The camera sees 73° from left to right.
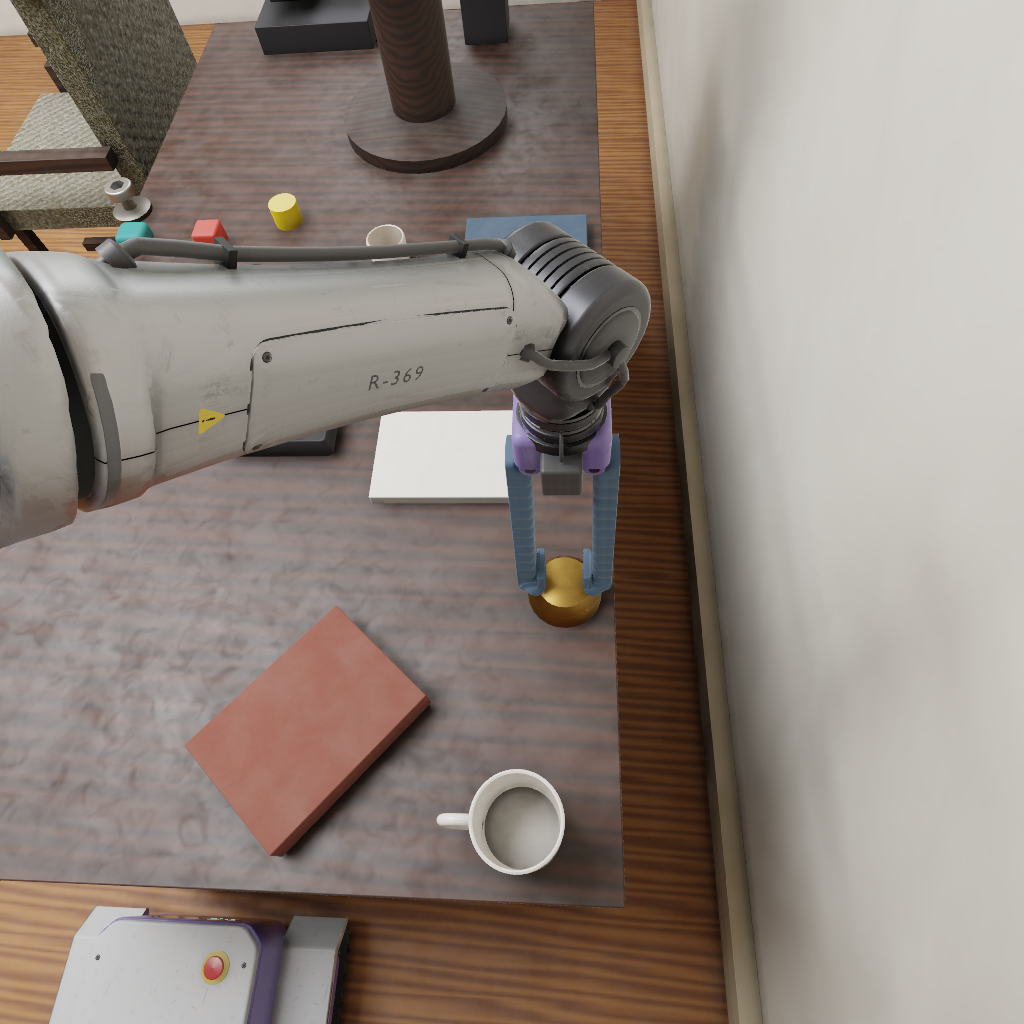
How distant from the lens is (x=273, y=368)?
26.4 cm

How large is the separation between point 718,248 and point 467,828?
1.318 meters

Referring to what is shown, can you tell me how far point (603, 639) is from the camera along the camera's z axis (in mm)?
817

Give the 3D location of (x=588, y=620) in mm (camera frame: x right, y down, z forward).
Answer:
(92, 130, 830)

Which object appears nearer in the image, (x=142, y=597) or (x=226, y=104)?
(x=142, y=597)

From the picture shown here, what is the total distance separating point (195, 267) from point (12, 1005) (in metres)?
1.749

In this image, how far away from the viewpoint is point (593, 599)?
0.817 m

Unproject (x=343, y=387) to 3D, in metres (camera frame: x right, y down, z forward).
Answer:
(-0.073, -0.054, 0.299)

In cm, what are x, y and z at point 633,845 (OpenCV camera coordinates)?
(24.8, 68.1, 140.9)

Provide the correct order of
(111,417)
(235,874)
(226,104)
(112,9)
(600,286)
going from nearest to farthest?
(111,417) < (600,286) < (235,874) < (226,104) < (112,9)

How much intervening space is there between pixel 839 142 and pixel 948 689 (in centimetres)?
65.4

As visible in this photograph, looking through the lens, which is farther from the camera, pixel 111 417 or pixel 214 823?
pixel 214 823

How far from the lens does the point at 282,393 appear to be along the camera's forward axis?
0.902ft

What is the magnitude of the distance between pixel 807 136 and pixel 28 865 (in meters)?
1.314

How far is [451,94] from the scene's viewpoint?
4.137 ft

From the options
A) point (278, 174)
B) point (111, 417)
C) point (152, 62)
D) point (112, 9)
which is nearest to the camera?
point (111, 417)

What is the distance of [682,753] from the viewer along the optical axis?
1486mm

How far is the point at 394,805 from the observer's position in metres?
0.746

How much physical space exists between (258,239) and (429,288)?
103.4 cm

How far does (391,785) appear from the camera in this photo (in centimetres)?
75.6

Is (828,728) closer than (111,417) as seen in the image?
No

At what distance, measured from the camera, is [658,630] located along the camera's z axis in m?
1.619

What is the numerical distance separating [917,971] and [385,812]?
542 mm
